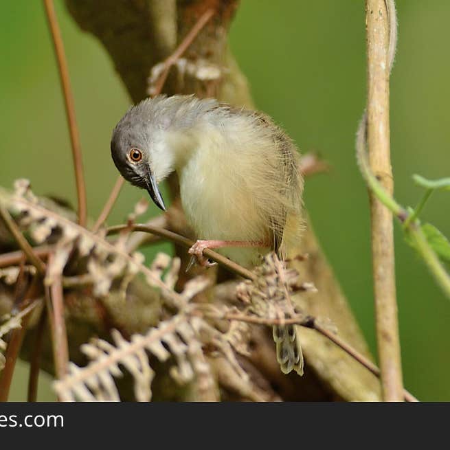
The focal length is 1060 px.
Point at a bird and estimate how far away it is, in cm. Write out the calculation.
Pixel: (220, 181)
Endpoints: (154, 97), (302, 373)
Size in pixels = √((302 - 154)² + (373 - 97)²) = 313 px
Real size ≈ 10.0 cm
Depth = focal length · real size / size in pixels = 1060 · 10.0 / 313 = 33.9 cm
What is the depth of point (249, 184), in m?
0.331
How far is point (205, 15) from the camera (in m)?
0.379
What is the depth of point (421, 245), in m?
0.219
